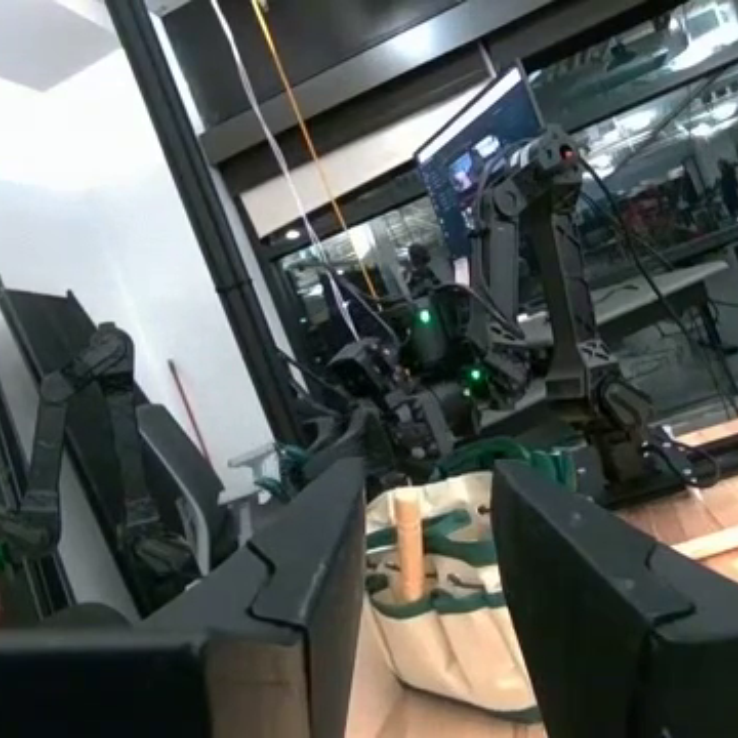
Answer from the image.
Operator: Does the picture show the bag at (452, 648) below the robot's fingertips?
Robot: yes
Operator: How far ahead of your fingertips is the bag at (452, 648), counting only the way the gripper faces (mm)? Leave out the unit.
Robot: 271
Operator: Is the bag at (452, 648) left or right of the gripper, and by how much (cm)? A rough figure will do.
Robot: 4 to the right
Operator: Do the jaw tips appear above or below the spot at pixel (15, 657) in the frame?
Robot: above
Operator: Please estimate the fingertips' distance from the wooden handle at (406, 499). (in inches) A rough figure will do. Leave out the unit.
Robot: 15
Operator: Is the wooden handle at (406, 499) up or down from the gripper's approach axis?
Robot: down
